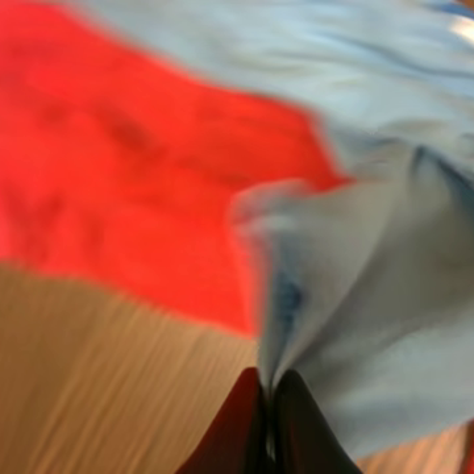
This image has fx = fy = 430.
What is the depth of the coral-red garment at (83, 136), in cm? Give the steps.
Physical span: about 16.8 cm
Opposite edges: (54, 274), (105, 38)
Span in pixels = sqrt((105 - 54)^2 + (274 - 38)^2) = 241 px
Depth = focal length * physical span / span in pixels = 430 * 16.8 / 241 = 30.0 cm
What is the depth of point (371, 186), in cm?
26.6
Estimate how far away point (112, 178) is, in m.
0.289
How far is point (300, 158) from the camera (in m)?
0.274
